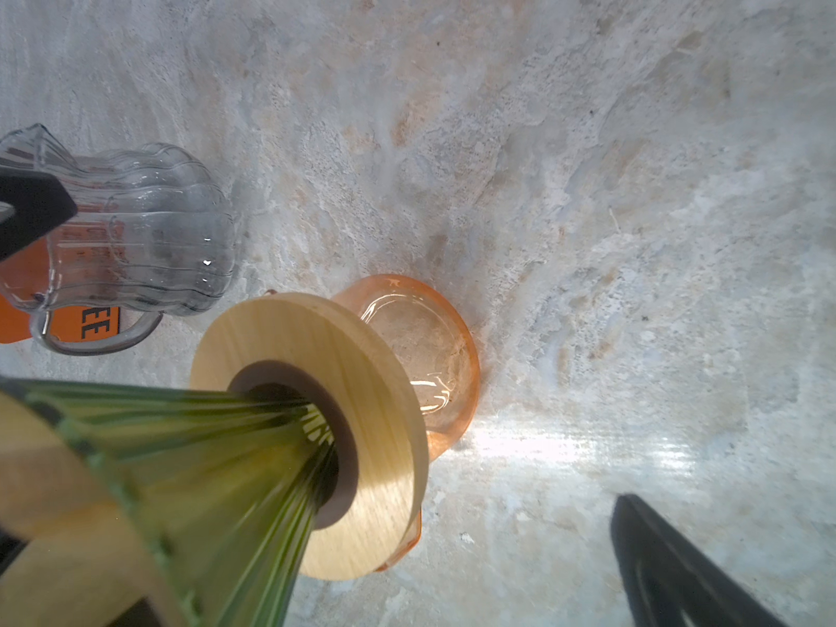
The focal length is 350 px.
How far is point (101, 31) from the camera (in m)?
0.262
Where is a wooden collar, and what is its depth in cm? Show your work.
Pixel: (375, 380)
Edges: (250, 300), (398, 549)
Apparent size = √((398 - 250)² + (549 - 300)²) = 290 px
Actual size ≈ 9.2 cm
Distance = focal length · actual size / apparent size = 350 · 9.2 / 290 = 11.1 cm
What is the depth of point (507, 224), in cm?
18.2
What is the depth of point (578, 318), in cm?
17.8
